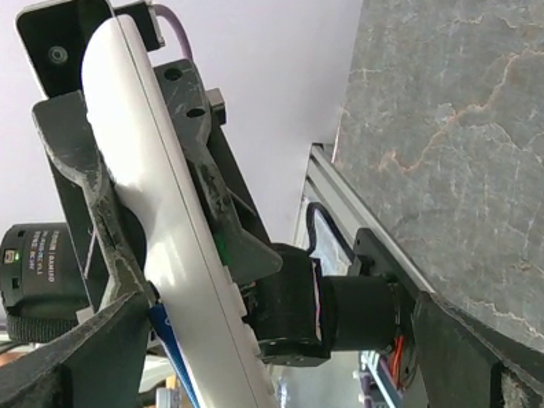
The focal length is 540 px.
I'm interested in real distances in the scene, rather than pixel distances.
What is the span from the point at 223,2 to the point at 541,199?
0.44 metres

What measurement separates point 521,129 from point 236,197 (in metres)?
0.20

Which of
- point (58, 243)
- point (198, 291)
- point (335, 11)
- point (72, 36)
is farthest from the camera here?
point (335, 11)

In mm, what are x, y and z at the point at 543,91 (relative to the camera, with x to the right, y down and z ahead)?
(154, -64, 303)

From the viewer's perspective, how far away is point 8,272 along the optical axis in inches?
11.11

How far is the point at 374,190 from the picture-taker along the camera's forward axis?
0.52 metres

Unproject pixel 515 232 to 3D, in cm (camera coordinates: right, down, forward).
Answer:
(14.7, 1.7, 31.8)

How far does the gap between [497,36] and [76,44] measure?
0.843ft

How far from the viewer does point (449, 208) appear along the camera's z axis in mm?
390

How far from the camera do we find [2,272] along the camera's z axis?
282 mm

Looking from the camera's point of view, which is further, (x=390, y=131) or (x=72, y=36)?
(x=390, y=131)

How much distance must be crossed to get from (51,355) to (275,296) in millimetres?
284

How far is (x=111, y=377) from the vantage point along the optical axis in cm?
11.6

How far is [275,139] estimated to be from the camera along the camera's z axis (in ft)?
2.29

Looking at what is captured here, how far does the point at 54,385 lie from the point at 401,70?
17.46 inches

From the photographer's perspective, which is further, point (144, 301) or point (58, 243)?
point (58, 243)

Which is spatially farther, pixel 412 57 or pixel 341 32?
pixel 341 32

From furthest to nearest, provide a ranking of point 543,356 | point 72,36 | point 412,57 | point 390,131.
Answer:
point 390,131 → point 412,57 → point 72,36 → point 543,356

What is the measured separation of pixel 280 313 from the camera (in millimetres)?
374

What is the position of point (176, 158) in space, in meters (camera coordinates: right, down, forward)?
(-0.024, -0.011, 0.136)

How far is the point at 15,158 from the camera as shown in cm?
64.9

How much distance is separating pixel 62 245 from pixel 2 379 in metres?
0.21

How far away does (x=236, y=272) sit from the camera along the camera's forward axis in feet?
0.57
